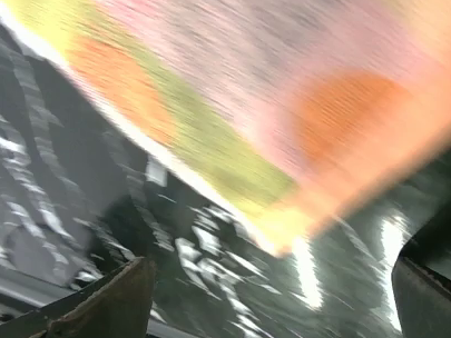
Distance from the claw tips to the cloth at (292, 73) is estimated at 6.4 cm.
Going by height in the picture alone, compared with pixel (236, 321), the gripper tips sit higher.
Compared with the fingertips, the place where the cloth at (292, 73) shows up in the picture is higher.
